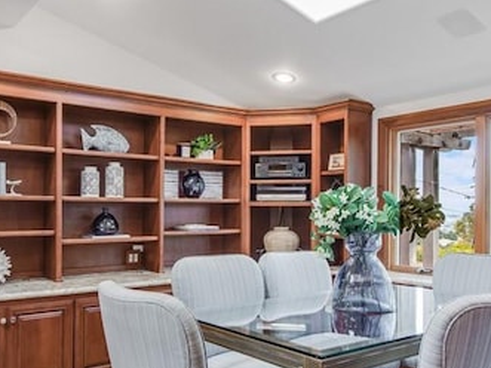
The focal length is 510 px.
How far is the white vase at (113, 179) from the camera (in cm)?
401.2
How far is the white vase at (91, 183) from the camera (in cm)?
391.8
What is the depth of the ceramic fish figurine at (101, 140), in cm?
394.4
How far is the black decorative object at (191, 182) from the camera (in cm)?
443.8
